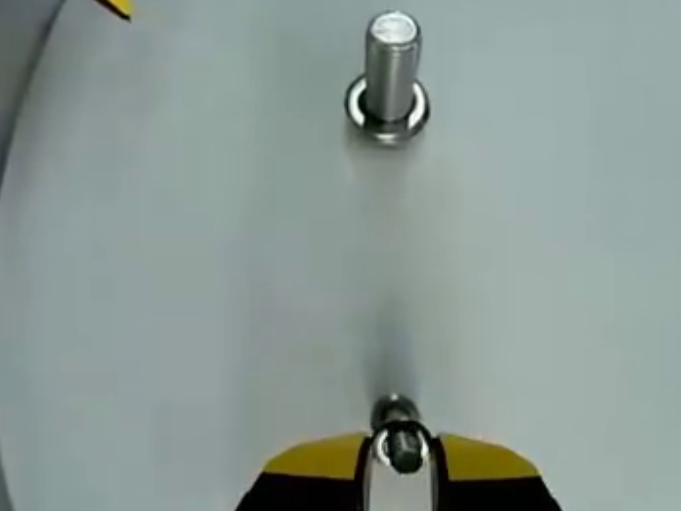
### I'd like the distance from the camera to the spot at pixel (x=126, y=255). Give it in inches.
7.2 in

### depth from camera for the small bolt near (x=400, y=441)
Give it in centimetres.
11.3 cm

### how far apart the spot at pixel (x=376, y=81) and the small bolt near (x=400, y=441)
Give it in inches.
4.8 in

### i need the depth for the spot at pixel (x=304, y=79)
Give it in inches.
7.5 in

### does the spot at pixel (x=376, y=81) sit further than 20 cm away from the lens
no

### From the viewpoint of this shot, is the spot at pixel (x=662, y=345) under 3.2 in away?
no

